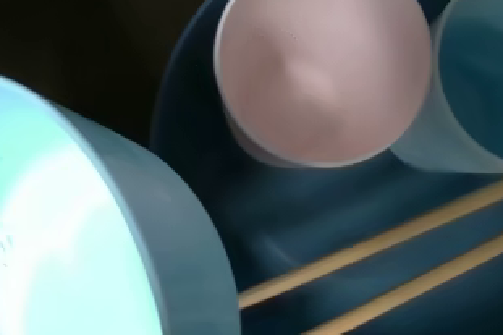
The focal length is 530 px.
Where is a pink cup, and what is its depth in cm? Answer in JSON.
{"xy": [321, 36], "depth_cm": 18.7}
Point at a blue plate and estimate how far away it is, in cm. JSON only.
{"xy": [291, 214], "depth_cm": 26.7}
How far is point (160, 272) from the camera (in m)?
0.089
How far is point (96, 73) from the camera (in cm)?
27.3
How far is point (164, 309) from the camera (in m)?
0.087
